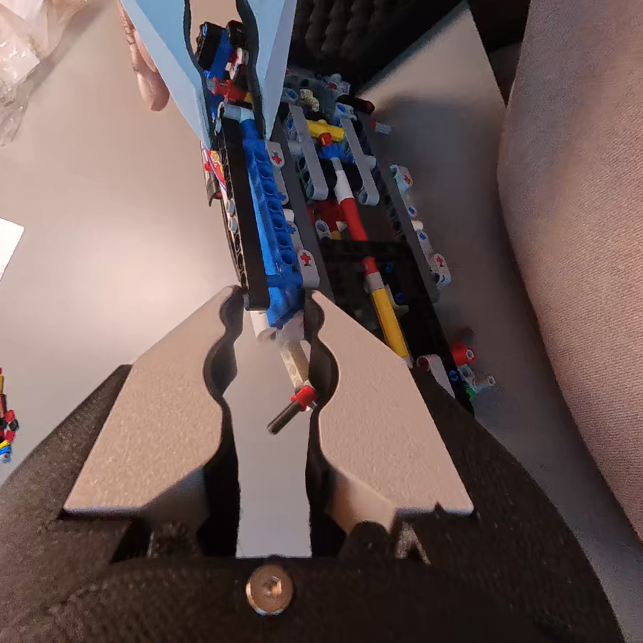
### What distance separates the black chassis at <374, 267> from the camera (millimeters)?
176 mm

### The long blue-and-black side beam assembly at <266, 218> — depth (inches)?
5.9 in

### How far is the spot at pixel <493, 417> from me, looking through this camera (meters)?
0.203 m

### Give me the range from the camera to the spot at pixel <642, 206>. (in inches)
5.6 in

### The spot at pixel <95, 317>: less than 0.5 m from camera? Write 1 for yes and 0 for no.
1

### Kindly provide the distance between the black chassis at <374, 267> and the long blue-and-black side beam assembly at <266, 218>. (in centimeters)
5.5 cm

